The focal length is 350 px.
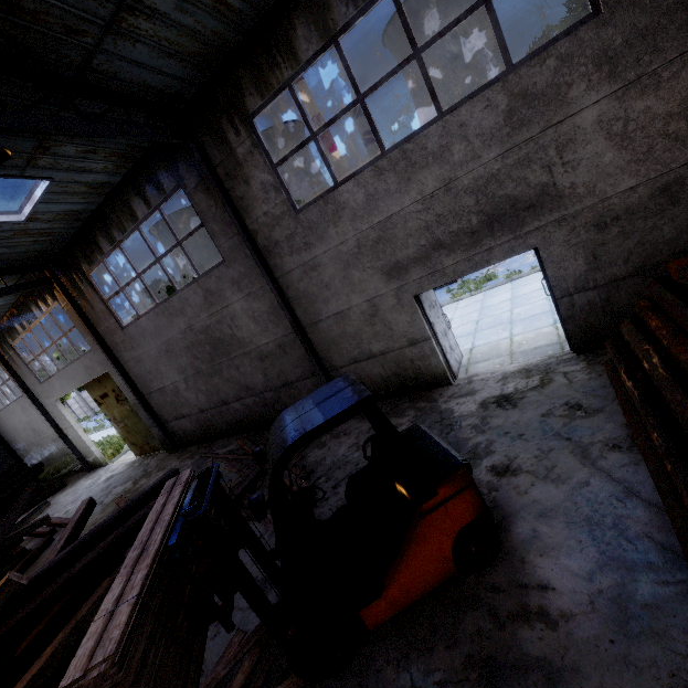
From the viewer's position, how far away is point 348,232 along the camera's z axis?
7.34 metres

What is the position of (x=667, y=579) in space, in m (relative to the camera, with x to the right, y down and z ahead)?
(2.76, 2.01, 3.00)

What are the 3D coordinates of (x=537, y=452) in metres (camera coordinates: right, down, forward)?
(2.71, 1.52, 4.95)

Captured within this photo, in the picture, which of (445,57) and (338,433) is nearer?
(338,433)

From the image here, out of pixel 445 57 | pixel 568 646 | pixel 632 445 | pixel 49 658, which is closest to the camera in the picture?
pixel 568 646

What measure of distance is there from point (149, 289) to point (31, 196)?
331cm

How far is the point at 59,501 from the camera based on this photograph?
603 inches

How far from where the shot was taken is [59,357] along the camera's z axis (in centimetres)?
5190

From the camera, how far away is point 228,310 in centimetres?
960

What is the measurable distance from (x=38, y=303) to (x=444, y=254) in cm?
1485

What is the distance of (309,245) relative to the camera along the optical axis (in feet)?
25.7

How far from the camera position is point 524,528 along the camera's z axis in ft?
13.2

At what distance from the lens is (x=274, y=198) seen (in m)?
7.67

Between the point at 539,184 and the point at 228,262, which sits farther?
the point at 228,262

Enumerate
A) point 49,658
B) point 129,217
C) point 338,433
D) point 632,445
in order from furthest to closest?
point 129,217 → point 338,433 → point 49,658 → point 632,445

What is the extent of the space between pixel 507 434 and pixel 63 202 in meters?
11.5

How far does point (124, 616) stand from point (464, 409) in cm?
580

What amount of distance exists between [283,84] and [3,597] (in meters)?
9.01

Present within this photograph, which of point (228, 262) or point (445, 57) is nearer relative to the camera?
point (228, 262)

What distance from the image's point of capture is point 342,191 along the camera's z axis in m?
7.04

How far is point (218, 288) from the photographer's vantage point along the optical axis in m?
9.40

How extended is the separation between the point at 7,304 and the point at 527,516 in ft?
60.4

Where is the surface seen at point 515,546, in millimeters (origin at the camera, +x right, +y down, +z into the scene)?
(1890, 2237, 3891)
